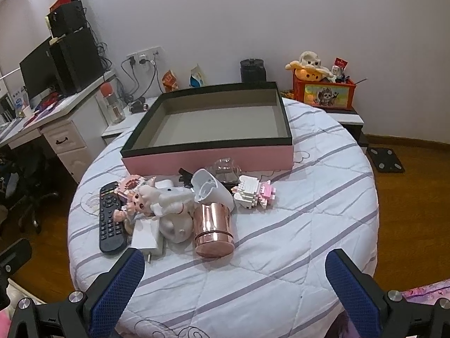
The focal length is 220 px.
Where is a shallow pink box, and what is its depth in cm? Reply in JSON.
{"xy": [191, 128], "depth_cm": 44.0}
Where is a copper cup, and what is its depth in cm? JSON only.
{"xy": [211, 220], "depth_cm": 24.2}
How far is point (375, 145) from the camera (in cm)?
138.2
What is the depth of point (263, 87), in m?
0.45
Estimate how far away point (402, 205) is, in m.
1.03
